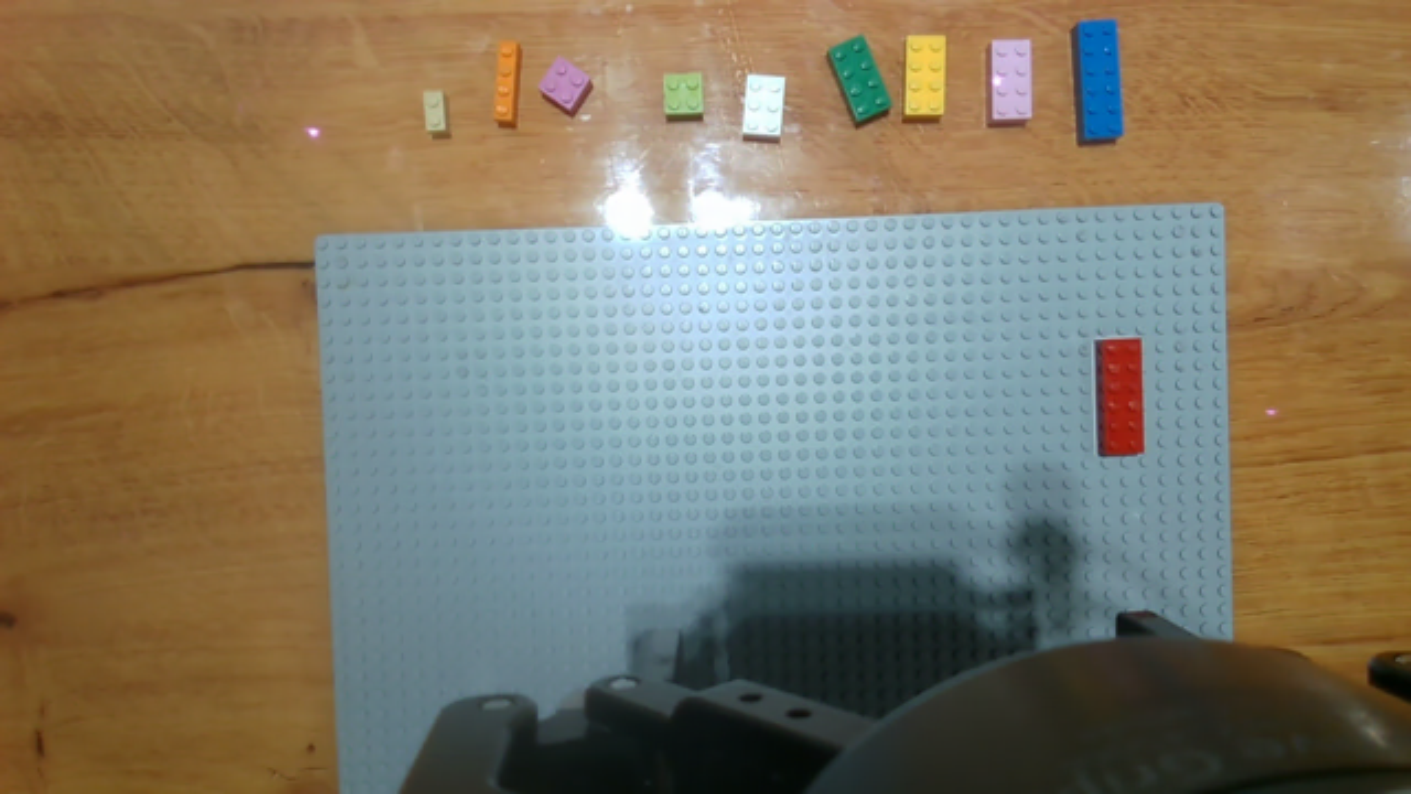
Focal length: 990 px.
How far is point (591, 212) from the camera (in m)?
0.42
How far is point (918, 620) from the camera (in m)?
0.42
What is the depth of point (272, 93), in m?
0.42
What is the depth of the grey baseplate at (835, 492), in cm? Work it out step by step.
True size ≈ 38.0 cm
Edges: (330, 515), (1226, 476)
Size in the image = sqrt((1226 - 330)^2 + (515 - 476)^2) = 897 px
Depth = focal length * true size / size in the image = 990 * 38.0 / 897 = 41.9 cm
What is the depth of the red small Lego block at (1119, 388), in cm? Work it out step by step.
True size ≈ 4.8 cm
Edges: (1119, 341), (1121, 455)
Size in the image = sqrt((1121 - 1119)^2 + (455 - 341)^2) = 114 px
Depth = focal length * true size / size in the image = 990 * 4.8 / 114 = 41.7 cm
